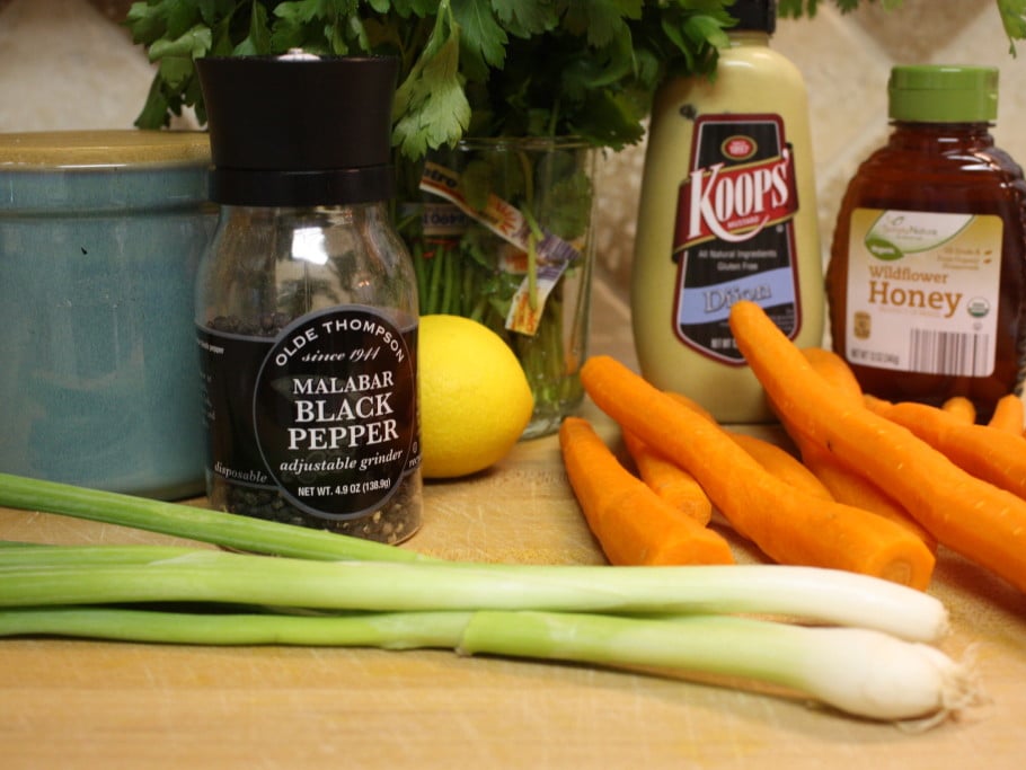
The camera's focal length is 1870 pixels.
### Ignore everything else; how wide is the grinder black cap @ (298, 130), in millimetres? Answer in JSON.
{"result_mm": 60}

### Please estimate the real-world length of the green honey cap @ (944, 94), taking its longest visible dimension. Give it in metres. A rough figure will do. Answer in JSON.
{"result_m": 0.04}

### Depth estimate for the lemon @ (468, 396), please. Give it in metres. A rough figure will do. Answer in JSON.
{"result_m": 0.72}

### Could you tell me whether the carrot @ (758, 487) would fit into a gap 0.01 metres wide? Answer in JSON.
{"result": false}

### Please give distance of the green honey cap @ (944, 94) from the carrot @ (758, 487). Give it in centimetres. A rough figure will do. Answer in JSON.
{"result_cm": 21}

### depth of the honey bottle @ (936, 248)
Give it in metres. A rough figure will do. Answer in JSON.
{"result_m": 0.78}

